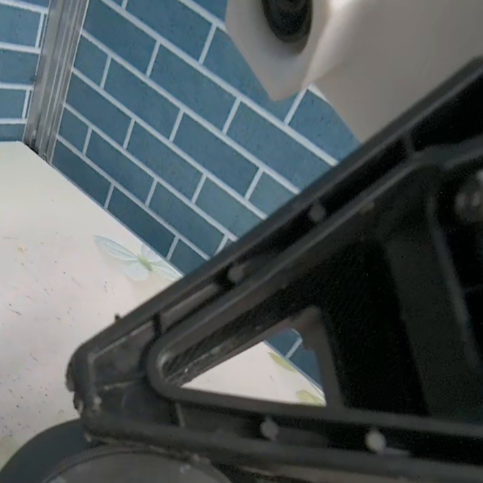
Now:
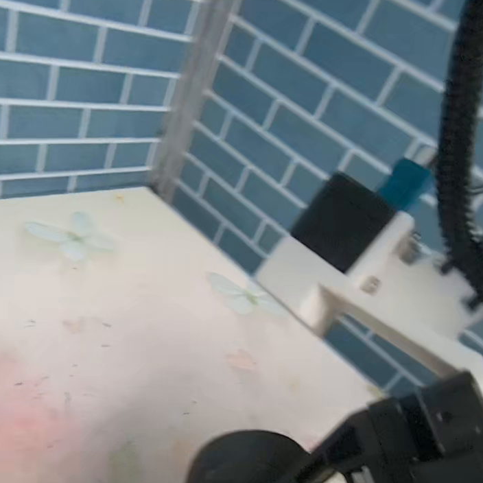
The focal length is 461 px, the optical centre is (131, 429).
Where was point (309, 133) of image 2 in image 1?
[195, 81]
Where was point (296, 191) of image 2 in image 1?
[186, 146]
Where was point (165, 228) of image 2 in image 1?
[47, 189]
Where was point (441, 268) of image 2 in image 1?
moved
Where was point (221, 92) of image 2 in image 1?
[97, 32]
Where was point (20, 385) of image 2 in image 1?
out of view
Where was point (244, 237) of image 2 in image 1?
[135, 199]
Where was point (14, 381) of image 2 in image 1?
out of view
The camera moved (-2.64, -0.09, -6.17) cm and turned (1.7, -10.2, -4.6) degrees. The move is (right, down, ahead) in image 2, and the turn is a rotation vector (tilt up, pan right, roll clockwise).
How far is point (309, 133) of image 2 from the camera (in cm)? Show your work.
Match in image 1: (195, 81)
Lens distortion: small, but non-square pixels can throw off triangulation
Depth by eye ≈ 58.9 cm
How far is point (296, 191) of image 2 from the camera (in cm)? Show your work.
Match in image 1: (186, 146)
Lens distortion: small, but non-square pixels can throw off triangulation
Depth by eye ≈ 62.6 cm
